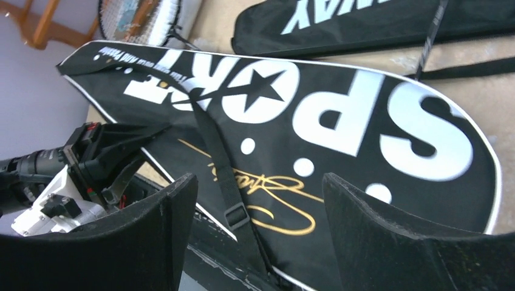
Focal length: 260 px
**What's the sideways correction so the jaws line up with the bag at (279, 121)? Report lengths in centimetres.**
2.0 cm right

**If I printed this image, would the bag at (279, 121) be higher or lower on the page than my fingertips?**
higher

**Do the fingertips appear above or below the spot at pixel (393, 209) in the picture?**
above

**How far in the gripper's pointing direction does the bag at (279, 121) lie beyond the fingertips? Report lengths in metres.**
0.123 m

